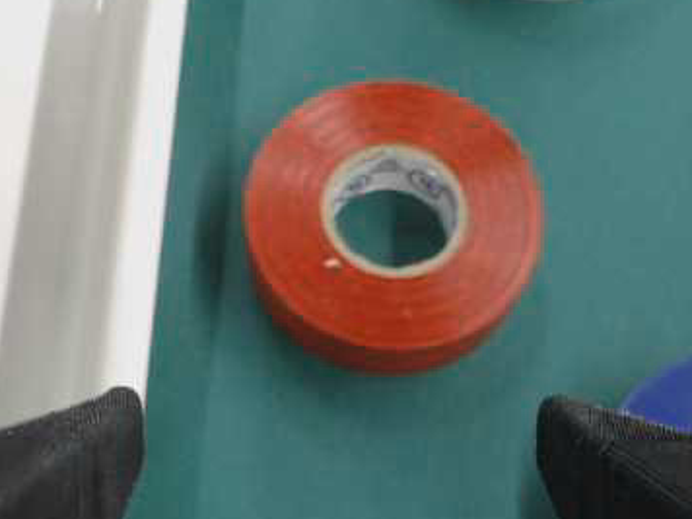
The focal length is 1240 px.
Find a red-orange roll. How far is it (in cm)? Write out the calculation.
Location: (415, 138)
Edge pixels: (245, 227), (543, 227)
Size in pixels = 543 - 245 = 298 px
Real size ≈ 7.4 cm
Distance = focal length × real size / size in pixels = 1240 × 7.4 / 298 = 30.8 cm
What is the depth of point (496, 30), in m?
0.350
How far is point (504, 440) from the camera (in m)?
0.308
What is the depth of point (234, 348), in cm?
31.2
